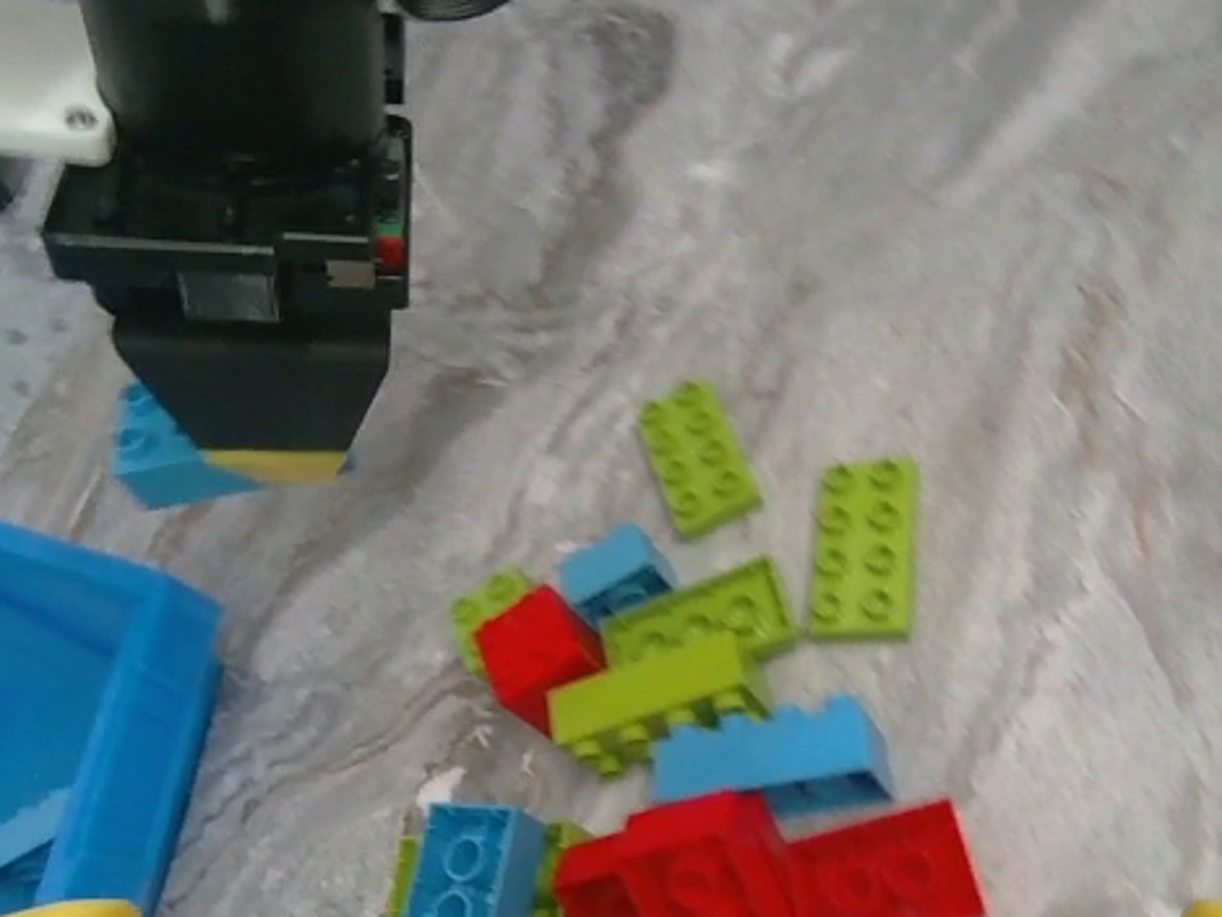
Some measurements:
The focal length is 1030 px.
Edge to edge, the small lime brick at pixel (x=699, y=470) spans 3.2 centimetres.
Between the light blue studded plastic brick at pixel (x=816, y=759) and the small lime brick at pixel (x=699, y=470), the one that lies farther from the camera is the small lime brick.
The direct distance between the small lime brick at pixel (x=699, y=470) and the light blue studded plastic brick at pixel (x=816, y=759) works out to 13.3 centimetres.
